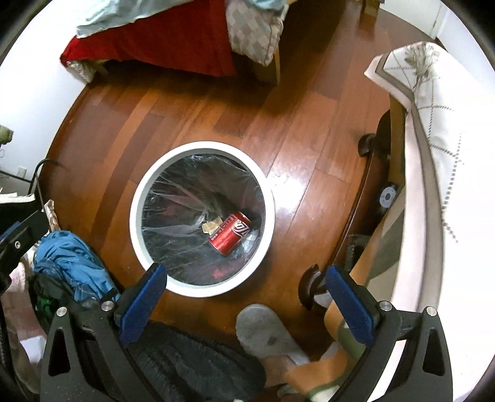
- Looking at the picture, what's the actual width of the red aluminium drink can? Tell me briefly.
- Approximately 64 mm.
- Tell me the actual length of the red aluminium drink can. Tell me briefly.
- close to 109 mm
- How far is it from the crumpled tan paper scrap at column 211, row 226 over to the red aluminium drink can at column 230, row 233? Tell me briefly.
- approx 81 mm
